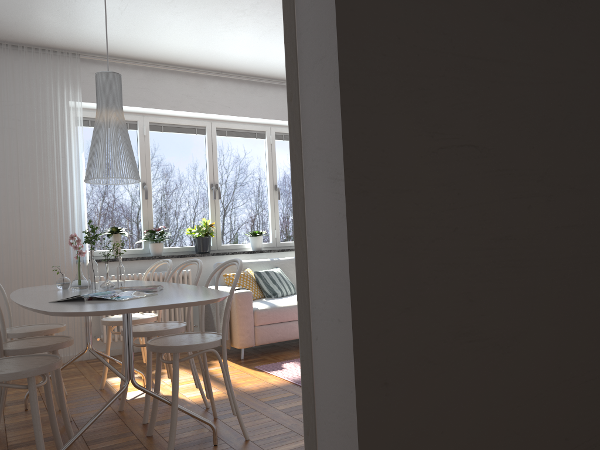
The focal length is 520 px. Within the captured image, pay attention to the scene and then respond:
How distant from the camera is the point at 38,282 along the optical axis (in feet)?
15.2

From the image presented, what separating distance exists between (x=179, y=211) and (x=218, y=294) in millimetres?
3505

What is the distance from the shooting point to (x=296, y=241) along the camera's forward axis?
2.56 ft

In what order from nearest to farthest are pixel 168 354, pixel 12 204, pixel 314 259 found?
pixel 314 259, pixel 168 354, pixel 12 204

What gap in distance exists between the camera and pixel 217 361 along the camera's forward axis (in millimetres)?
4530

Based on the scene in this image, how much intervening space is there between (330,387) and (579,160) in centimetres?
64

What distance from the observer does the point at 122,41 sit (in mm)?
4725

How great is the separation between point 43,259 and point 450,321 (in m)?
4.64

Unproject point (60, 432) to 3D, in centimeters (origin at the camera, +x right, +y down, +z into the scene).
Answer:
(-133, 111, 289)

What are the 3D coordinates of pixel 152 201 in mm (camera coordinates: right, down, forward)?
(-1565, -341, 5494)

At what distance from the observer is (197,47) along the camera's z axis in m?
4.97

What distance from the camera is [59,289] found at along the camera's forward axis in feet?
10.6

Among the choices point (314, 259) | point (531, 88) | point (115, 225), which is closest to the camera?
point (314, 259)

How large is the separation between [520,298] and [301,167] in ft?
1.41

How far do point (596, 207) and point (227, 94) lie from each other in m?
5.18

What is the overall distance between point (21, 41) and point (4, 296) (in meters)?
2.44

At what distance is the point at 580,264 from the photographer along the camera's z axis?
0.96m

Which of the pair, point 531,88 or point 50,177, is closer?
point 531,88

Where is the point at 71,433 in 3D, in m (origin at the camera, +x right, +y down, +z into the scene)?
(-1.21, 1.06, 2.76)

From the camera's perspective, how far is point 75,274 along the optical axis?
15.7 ft

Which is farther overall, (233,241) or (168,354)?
(233,241)

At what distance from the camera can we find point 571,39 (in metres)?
0.98

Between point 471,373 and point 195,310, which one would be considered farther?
point 195,310
